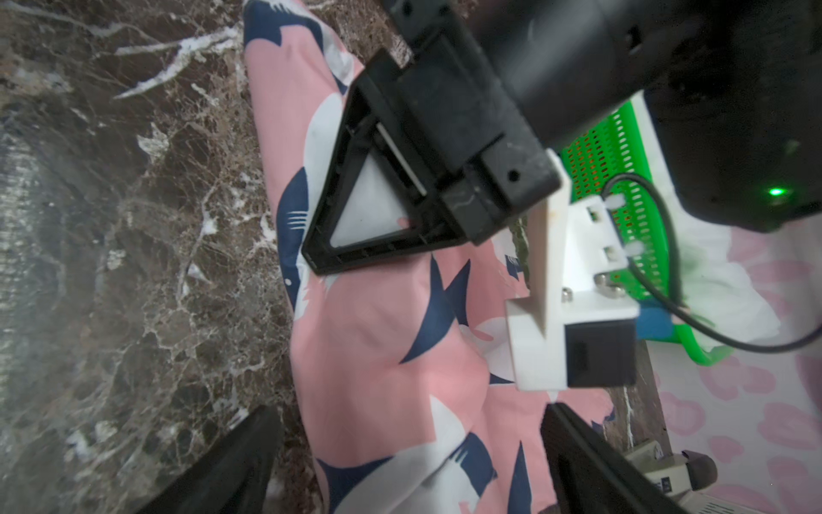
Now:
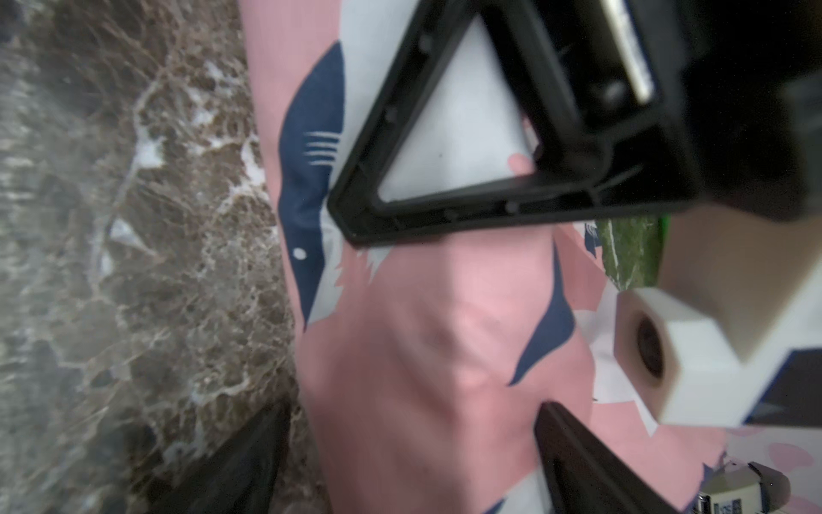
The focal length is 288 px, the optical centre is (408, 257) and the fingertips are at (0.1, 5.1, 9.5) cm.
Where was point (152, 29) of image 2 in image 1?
[212, 158]
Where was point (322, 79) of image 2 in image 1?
[296, 184]
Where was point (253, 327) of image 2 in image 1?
[267, 328]
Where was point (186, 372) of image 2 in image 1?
[227, 355]
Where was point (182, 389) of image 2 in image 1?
[224, 365]
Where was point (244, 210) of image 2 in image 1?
[262, 255]
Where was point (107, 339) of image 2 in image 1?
[184, 332]
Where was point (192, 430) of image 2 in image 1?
[230, 391]
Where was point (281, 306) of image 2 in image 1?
[284, 314]
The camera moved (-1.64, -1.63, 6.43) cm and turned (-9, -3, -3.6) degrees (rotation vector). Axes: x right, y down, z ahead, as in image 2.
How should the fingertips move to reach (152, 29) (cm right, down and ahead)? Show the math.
In image 1: (212, 158)
Lens distortion: small
Corrected for the turn = (212, 158) rotated by (9, 3, 3.6) degrees = (228, 96)
Shift in x = 228 - 152 = 76 px
Pixels from centre = 228 - 408 = -180 px
Depth = (focal length · move right - pixels from centre · move ahead) / shift = (288 · (-1.64) - (-180) · 6.43) / 76 = (-472.32 - (-1157.4)) / 76 = 685.08 / 76 = 9.0 cm
Right of the camera ≈ -8.1 cm
Down from the camera ≈ -6.7 cm
Offset = (right, down, depth) - fingertips = (-8.1, -6.7, 9.0) - (0.1, 5.1, 9.5) = (-8.2, -11.8, -0.5) cm
Between the fingers? no
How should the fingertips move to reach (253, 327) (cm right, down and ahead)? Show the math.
In image 1: (267, 328)
Lens distortion: small
Corrected for the turn = (267, 328) rotated by (9, 3, 3.6) degrees = (286, 272)
Shift in y = 272 - 327 = -55 px
Pixels from centre = 272 - 257 = 15 px
Depth = (focal length · move down - pixels from centre · move ahead) / shift = (288 · (-1.63) - 15 · 6.43) / (-55) = (-469.44 - 96.45) / (-55) = -565.89 / (-55) = 10.3 cm
Right of the camera ≈ -5.5 cm
Down from the camera ≈ 2.3 cm
Offset = (right, down, depth) - fingertips = (-5.5, 2.3, 10.3) - (0.1, 5.1, 9.5) = (-5.6, -2.8, 0.8) cm
Between the fingers? no
